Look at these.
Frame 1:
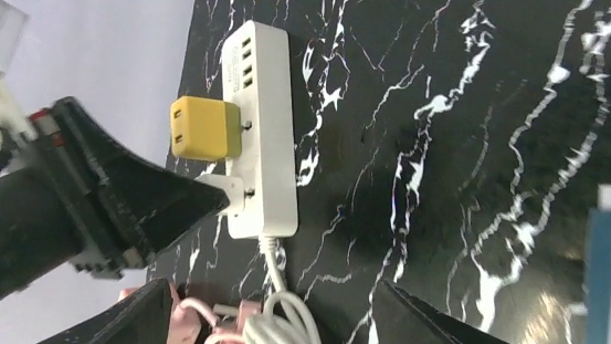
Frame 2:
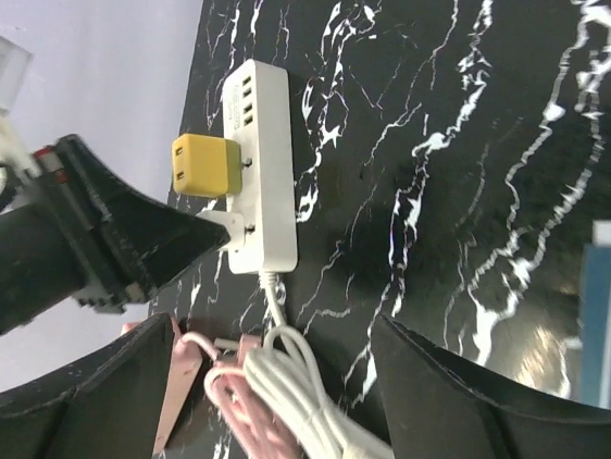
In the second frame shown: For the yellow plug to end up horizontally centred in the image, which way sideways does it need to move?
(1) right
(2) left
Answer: (1)
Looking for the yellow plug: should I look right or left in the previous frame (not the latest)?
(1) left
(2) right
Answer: (1)
